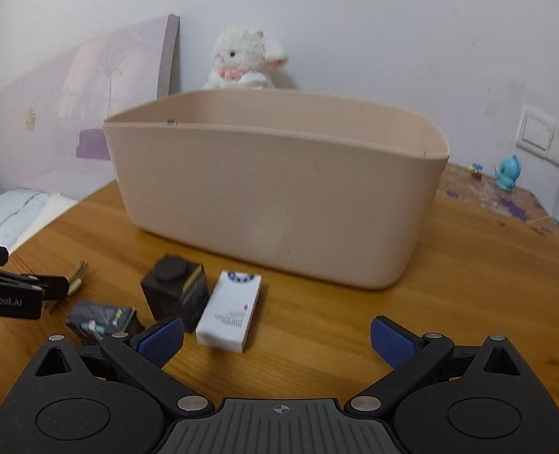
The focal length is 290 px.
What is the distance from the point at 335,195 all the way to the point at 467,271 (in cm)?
18.5

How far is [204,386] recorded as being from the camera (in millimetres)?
155

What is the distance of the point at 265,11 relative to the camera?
512mm

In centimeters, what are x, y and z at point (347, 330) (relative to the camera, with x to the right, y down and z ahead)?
(4.9, 7.3, 19.6)

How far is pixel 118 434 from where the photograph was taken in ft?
0.129

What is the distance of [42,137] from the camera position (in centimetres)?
82.2

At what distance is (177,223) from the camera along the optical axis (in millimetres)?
246

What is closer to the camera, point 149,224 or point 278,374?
point 278,374

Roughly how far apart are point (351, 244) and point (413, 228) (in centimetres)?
4.5

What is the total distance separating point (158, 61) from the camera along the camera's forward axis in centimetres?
57.9

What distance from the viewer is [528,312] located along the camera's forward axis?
0.200 meters

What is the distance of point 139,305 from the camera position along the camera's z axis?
20.7 centimetres

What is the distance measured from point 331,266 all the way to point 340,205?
5.6cm

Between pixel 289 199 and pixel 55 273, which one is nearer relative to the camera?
pixel 289 199

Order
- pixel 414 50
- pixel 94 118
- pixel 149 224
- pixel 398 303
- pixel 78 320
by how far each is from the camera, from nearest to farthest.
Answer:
pixel 78 320 → pixel 398 303 → pixel 149 224 → pixel 414 50 → pixel 94 118

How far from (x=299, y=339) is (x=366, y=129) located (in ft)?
0.849

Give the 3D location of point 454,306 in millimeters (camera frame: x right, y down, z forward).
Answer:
(151, 66, 213)

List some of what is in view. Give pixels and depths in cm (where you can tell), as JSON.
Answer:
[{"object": "beige plastic bin", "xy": [275, 195], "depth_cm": 19.0}, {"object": "small dark packet", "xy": [101, 320], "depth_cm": 16.1}, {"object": "blue figurine", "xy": [508, 173], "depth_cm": 43.8}, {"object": "white box", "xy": [230, 312], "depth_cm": 18.7}, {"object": "wooden table", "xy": [460, 289], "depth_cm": 23.1}, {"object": "wall socket", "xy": [550, 140]}]
